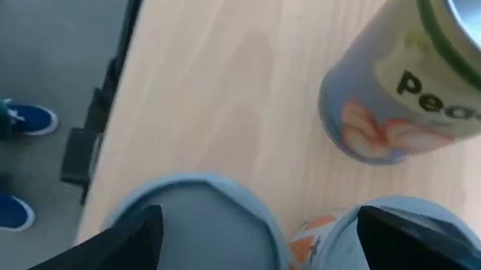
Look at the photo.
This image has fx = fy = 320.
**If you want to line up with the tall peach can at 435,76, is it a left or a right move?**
right

